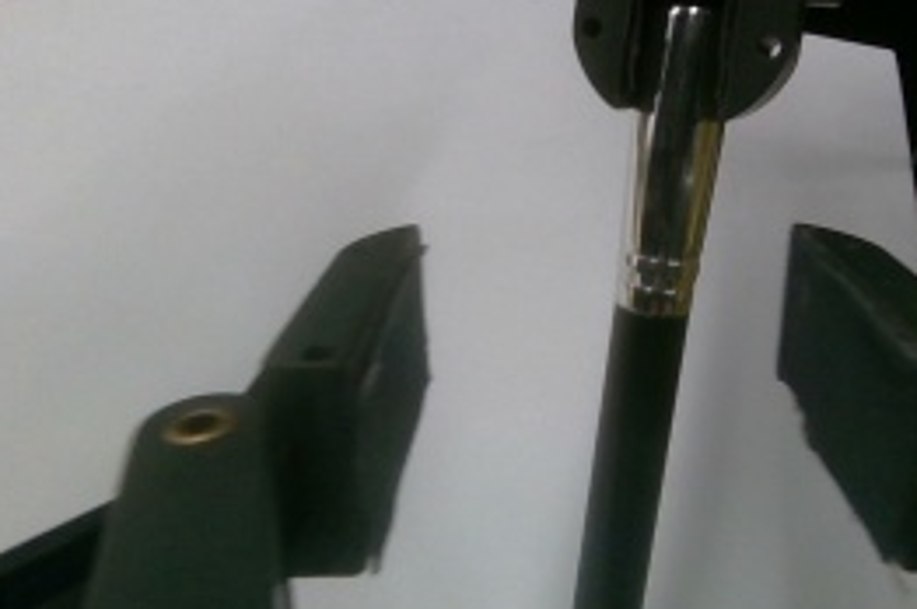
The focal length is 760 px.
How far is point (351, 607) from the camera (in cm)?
18.1
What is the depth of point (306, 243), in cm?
28.3
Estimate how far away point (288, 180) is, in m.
0.313
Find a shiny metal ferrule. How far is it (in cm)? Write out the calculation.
Pixel: (677, 131)
Opposite edges: (653, 311), (697, 10)
Span in pixels = sqrt((697 - 653)^2 + (311 - 10)^2) = 304 px
Physical span ≈ 4.4 cm
Depth = focal length * physical span / span in pixels = 760 * 4.4 / 304 = 11.0 cm
